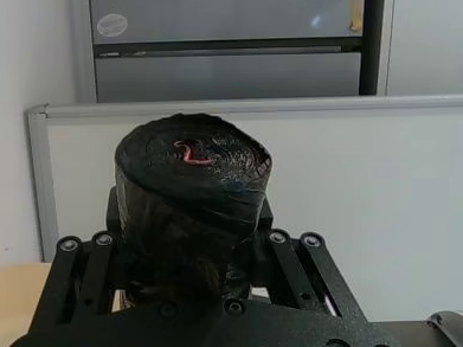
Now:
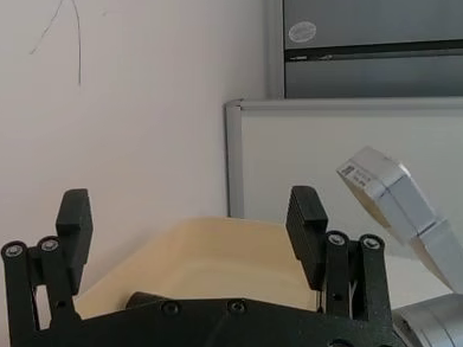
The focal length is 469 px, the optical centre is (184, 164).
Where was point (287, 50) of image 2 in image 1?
[96, 45]
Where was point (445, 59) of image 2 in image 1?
[255, 58]
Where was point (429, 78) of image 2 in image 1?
[241, 77]
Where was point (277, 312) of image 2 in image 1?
on the gripper
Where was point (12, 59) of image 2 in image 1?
out of view
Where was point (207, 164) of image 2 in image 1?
[9, 187]
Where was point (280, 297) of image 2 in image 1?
out of view
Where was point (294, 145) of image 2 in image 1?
[112, 156]
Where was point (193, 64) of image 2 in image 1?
out of view
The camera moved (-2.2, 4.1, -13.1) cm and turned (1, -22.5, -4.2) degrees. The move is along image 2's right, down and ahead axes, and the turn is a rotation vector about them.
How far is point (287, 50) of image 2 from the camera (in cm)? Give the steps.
In image 1: (96, 45)
Lens distortion: small
Corrected for the turn = (96, 45) rotated by (-1, 22.5, 4.2) degrees = (291, 54)
Shift in x = 291 - 287 = 4 px, too small to triangulate
Depth by eye ≈ 117.2 cm
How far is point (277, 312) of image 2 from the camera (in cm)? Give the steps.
In image 1: it moves with the camera, so can't triangulate
Depth by eye ≈ 11.2 cm
